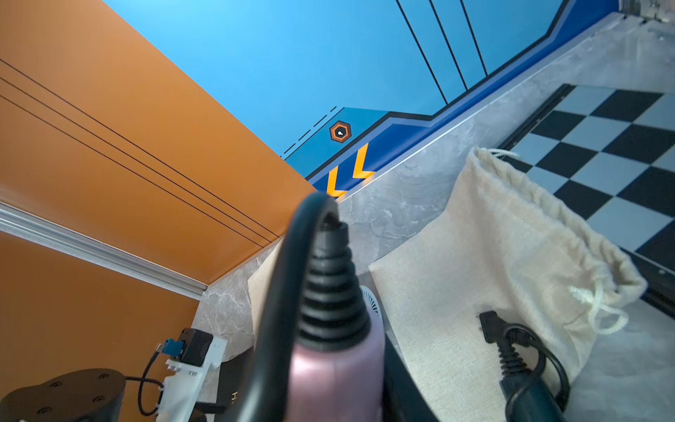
lens-to-spot at [172, 130] distance - 472mm.
lens-to-spot at [437, 374] distance - 262mm.
lens-to-spot at [408, 38] distance - 381mm.
